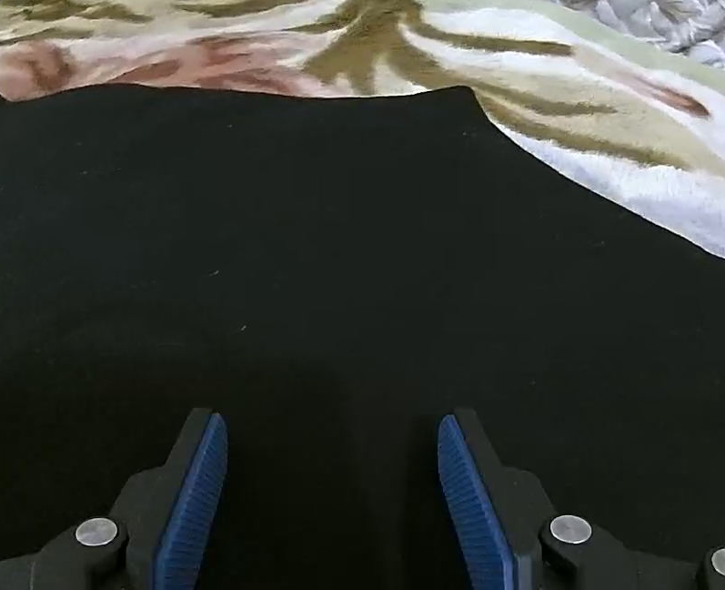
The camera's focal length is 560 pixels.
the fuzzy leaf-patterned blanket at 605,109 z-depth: 24.9 centimetres
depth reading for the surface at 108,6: 31.5 centimetres
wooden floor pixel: Not found
